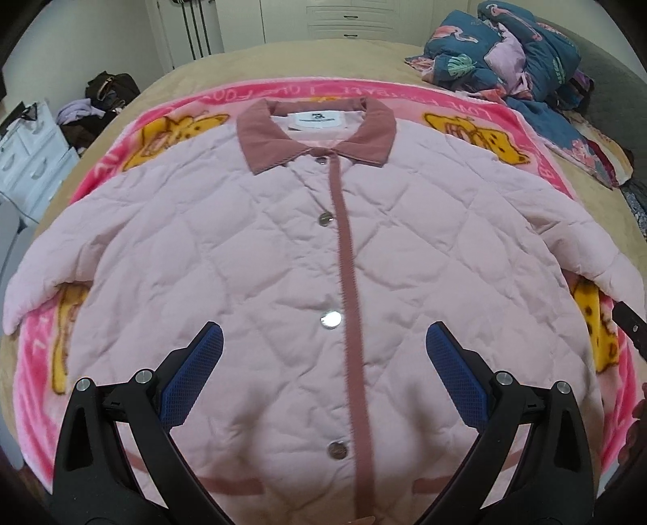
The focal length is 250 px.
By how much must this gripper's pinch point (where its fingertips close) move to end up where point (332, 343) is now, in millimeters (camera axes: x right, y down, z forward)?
(7, 27, 42)

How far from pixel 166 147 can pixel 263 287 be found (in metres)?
0.37

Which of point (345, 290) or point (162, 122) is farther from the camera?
point (162, 122)

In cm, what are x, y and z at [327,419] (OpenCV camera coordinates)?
(0.3, 10.8, 14.0)

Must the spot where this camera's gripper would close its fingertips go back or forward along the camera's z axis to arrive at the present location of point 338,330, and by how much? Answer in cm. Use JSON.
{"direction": "forward", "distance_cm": 4.7}

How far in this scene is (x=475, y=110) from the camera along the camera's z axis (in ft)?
1.49

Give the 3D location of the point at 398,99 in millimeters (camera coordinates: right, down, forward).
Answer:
(160, -335, 432)

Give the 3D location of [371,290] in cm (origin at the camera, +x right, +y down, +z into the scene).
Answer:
(3.9, 2.6, 19.5)

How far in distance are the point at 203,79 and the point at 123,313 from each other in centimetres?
88.2

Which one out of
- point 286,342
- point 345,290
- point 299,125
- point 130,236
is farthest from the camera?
point 299,125

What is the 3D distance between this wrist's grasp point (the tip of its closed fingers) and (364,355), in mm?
58

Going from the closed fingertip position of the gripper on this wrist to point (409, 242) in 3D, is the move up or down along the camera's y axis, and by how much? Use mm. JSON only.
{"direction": "up", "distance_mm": 48}

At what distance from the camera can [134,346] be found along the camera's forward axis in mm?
162

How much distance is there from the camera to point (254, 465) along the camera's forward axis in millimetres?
117

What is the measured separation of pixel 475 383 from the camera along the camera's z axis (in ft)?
0.21

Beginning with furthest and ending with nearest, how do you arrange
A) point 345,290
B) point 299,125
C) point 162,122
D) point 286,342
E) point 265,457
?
point 162,122, point 299,125, point 345,290, point 286,342, point 265,457

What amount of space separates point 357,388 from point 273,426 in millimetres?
63

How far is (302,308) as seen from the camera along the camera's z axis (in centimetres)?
18.8

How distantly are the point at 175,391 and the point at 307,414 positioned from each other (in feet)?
0.35

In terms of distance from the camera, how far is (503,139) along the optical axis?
371 mm

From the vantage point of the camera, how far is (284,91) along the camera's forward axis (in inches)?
17.90

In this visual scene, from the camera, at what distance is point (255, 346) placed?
0.557ft

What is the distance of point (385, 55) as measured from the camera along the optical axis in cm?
80.1

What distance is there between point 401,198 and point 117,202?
364 millimetres

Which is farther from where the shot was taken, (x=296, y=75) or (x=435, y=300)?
(x=296, y=75)

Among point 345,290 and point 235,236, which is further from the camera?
point 235,236

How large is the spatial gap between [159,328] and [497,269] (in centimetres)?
31.3
